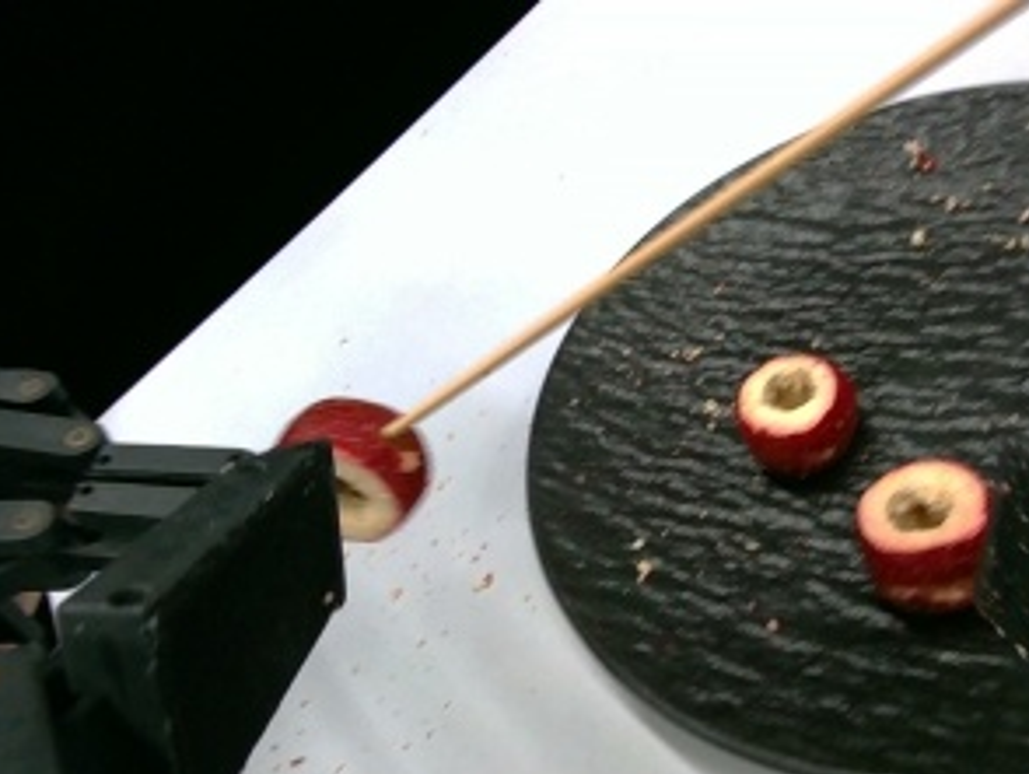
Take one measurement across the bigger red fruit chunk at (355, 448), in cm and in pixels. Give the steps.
Actual size: about 2.7 cm
Edges: (324, 400), (402, 520)
Apparent size = sqrt((402 - 324)^2 + (520 - 400)^2) = 143 px
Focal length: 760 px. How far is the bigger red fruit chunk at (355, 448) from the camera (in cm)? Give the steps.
Distance = focal length * actual size / apparent size = 760 * 2.7 / 143 = 14.3 cm
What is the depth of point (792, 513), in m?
0.19
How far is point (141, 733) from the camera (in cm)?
6.1
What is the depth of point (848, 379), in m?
0.19
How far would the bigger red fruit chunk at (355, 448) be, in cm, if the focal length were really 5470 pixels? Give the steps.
Distance = focal length * actual size / apparent size = 5470 * 2.7 / 143 = 103.3 cm
